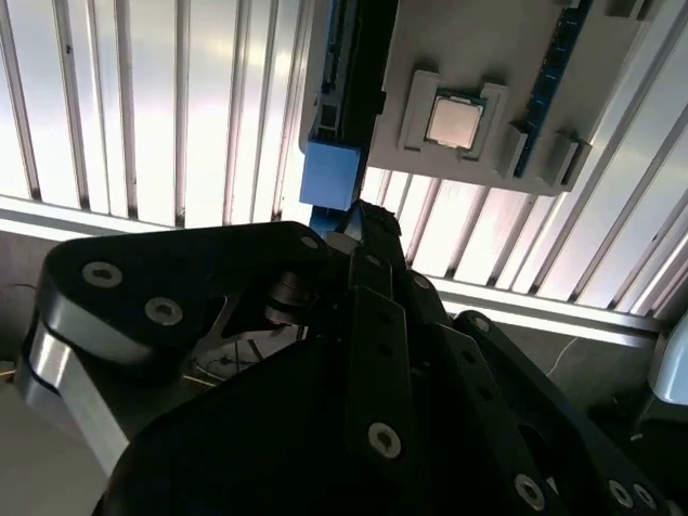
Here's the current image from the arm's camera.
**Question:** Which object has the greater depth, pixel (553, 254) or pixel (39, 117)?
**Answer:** pixel (553, 254)

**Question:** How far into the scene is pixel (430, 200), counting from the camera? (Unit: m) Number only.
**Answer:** 0.350

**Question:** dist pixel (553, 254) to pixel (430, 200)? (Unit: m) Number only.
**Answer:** 0.124

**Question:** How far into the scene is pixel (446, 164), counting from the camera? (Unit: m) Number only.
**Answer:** 0.322

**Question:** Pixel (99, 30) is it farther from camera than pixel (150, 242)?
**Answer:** Yes.

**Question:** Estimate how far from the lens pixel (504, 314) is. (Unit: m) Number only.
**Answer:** 0.407

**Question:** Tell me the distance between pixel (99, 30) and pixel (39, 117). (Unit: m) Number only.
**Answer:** 0.087

